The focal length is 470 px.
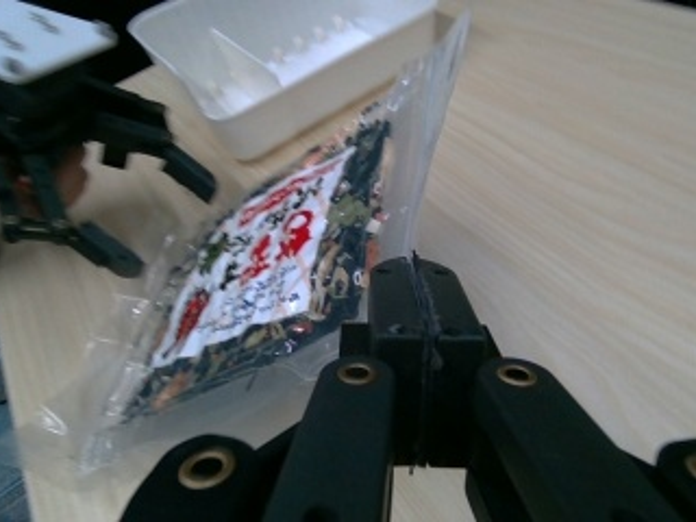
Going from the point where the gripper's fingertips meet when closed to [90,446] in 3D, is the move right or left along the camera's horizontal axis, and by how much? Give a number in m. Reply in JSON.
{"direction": "left", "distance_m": 0.155}

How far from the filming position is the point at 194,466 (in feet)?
0.184

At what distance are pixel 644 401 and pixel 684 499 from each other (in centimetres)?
19.5

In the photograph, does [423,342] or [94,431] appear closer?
[423,342]

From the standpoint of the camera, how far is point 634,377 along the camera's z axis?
220 mm

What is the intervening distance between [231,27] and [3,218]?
0.287 m

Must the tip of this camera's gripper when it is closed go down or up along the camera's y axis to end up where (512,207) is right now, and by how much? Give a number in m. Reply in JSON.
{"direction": "up", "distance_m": 0.041}

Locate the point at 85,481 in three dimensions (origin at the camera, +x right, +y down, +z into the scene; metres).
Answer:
(-0.139, 0.118, 0.254)

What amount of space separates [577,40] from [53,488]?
0.497m

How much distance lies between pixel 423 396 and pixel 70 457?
0.870 feet

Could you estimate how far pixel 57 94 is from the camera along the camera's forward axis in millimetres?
272

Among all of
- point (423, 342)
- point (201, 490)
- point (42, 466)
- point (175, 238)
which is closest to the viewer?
point (201, 490)

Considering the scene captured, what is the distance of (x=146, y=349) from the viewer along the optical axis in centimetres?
29.7

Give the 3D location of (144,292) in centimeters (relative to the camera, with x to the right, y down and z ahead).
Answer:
(-14.0, 2.2, 33.1)

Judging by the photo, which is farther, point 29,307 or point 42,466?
point 29,307

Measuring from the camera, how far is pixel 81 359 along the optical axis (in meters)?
0.307

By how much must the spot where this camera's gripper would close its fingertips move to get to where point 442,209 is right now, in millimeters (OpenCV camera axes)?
(51, -40, 200)

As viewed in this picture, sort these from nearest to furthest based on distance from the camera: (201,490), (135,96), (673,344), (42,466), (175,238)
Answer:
(201,490) < (673,344) < (42,466) < (135,96) < (175,238)

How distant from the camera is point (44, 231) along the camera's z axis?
260mm

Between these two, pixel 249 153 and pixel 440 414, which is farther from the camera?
pixel 249 153

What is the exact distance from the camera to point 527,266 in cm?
27.1

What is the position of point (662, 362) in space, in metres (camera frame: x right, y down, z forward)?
(0.151, 0.049, 0.221)

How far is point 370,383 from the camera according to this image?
6.8 cm

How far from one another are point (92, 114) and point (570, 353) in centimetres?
30.7

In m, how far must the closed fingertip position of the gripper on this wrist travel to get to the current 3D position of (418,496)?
0.142

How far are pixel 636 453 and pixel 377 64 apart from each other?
336mm

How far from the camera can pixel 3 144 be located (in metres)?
0.265
